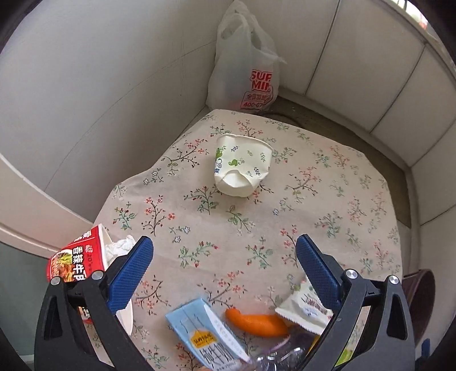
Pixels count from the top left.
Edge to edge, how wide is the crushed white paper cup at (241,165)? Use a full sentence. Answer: The estimated width of the crushed white paper cup at (241,165) is 0.077m.
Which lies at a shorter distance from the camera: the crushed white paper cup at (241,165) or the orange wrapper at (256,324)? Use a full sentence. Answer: Between the crushed white paper cup at (241,165) and the orange wrapper at (256,324), the one closer to the camera is the orange wrapper.
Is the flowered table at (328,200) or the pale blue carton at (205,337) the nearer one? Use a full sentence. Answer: For the flowered table at (328,200) versus the pale blue carton at (205,337), closer to the camera is the pale blue carton.
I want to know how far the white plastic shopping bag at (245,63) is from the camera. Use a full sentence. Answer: The z-distance from the camera to the white plastic shopping bag at (245,63) is 0.491m.
